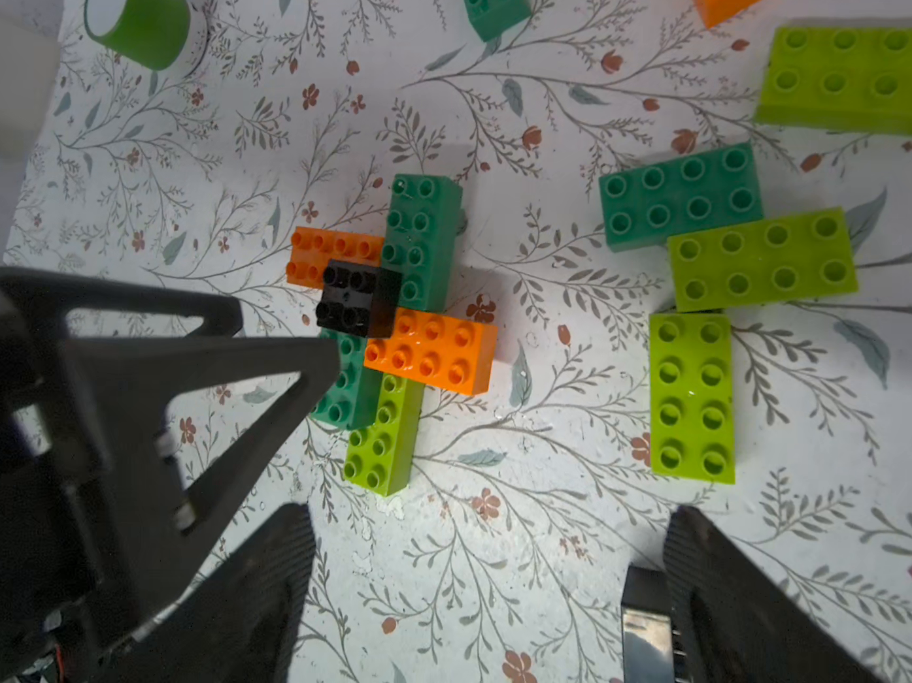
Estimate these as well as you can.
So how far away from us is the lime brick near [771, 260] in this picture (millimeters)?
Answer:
176 millimeters
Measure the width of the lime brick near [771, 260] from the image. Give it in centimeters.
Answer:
3.1 centimeters
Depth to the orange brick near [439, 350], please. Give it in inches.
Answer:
8.3 inches
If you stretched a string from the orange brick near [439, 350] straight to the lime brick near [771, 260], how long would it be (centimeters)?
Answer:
14.6 centimeters
